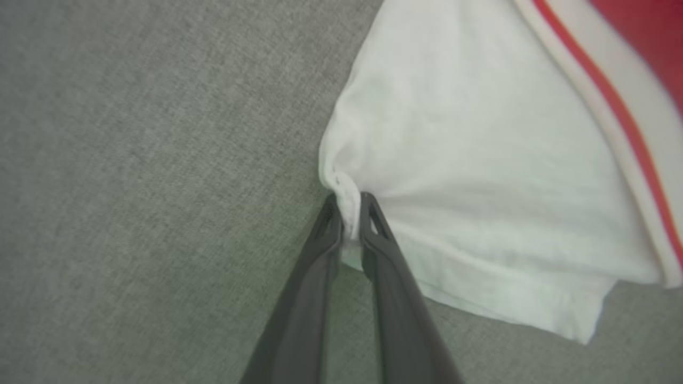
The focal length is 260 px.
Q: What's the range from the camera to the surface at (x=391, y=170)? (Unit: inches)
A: 3.8 in
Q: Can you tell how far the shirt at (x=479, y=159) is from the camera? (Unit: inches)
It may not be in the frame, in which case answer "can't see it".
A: 3.9 in
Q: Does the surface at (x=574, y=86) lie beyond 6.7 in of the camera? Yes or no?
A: No
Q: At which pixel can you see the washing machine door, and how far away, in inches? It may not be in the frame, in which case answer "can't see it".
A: can't see it
